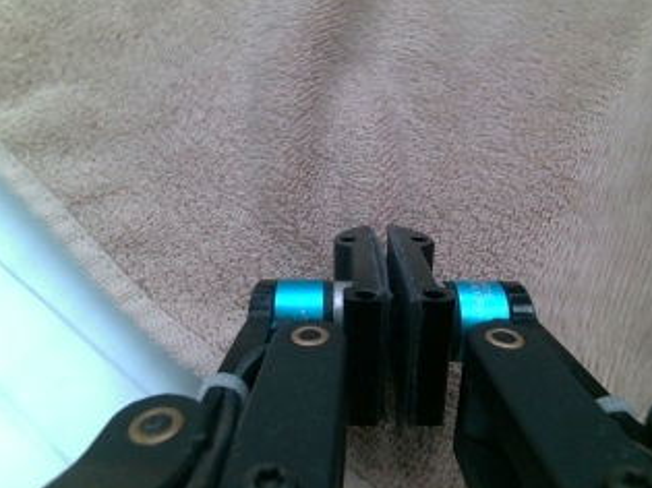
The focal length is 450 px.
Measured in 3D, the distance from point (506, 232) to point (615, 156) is 5.8 cm.
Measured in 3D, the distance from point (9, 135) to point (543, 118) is 16.3 cm.
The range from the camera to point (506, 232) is 11.5 cm.
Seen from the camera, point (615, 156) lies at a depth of 14.0 cm.
